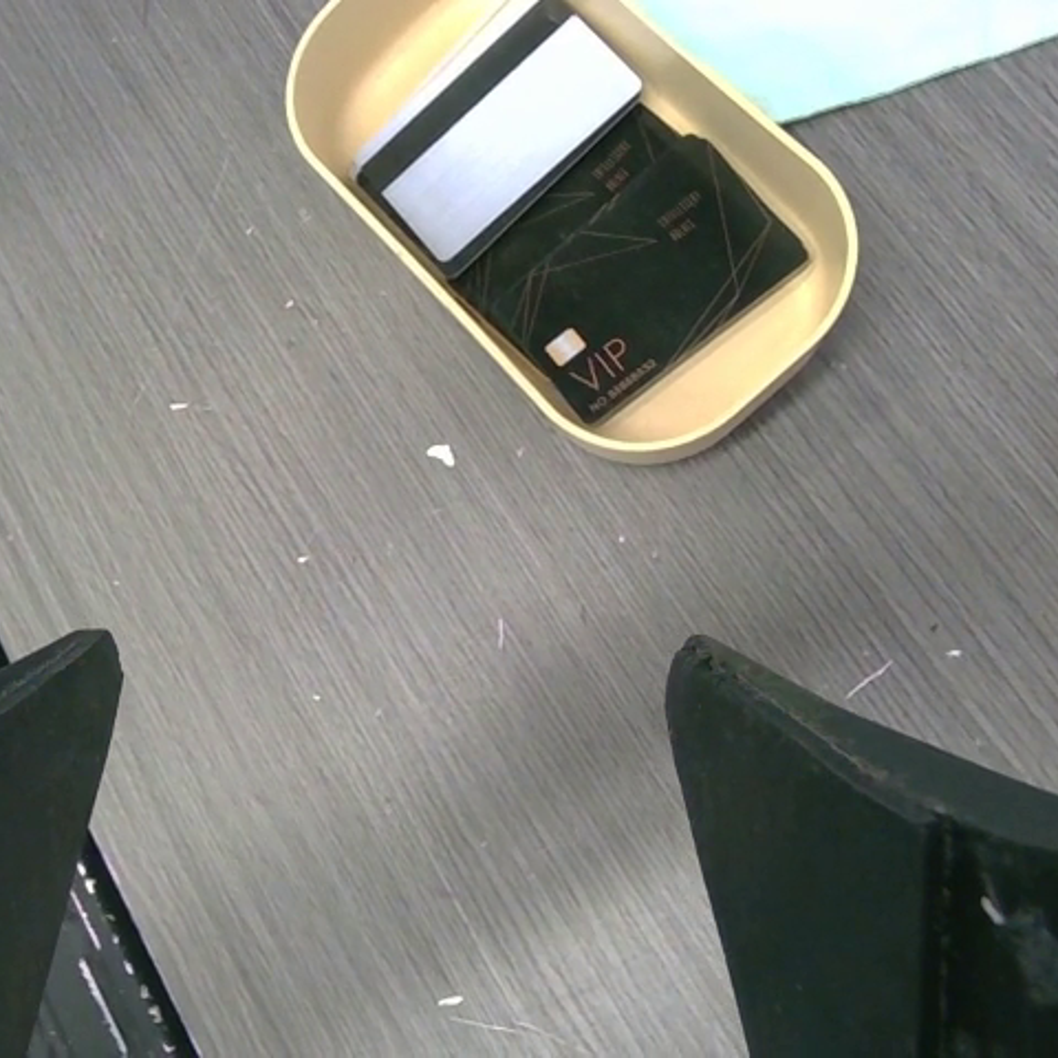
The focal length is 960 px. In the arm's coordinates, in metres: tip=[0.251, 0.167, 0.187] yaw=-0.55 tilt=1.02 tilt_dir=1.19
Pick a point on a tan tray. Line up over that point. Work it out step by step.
Tan tray: at (371, 45)
Spot straight below the gripper: (533, 656)
Error right in the image ≈ -0.050 m
Error up in the image ≈ 0.211 m
Image right, in the arm's axes = (cos(yaw), sin(yaw)) = (cos(-0.55), sin(-0.55)) = (0.853, -0.523)
Image up, in the arm's axes = (-sin(yaw), cos(yaw)) = (0.523, 0.853)
Move = error right × image right + error up × image up = -0.050 × (0.853, -0.523) + 0.211 × (0.523, 0.853) = (0.068, 0.206) m
Target = tip + move = (0.251, 0.167) + (0.068, 0.206) = (0.319, 0.373) m
Distance to move = √(0.068² + 0.206²) = 0.217 m
Lined up before moving (within 0.02 m)? 0.217 ≥ 0.02, so no
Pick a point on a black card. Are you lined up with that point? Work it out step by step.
Black card: at (684, 252)
Spot straight below the gripper: (533, 656)
Error right in the image ≈ 0.053 m
Error up in the image ≈ 0.126 m
Image right, in the arm's axes = (cos(yaw), sin(yaw)) = (cos(-0.55), sin(-0.55)) = (0.853, -0.523)
Image up, in the arm's axes = (-sin(yaw), cos(yaw)) = (0.523, 0.853)
Move = error right × image right + error up × image up = 0.053 × (0.853, -0.523) + 0.126 × (0.523, 0.853) = (0.111, 0.080) m
Target = tip + move = (0.251, 0.167) + (0.111, 0.080) = (0.362, 0.247) m
Distance to move = √(0.111² + 0.080²) = 0.137 m
Lined up (within 0.02 m)? 0.137 ≥ 0.02, so no
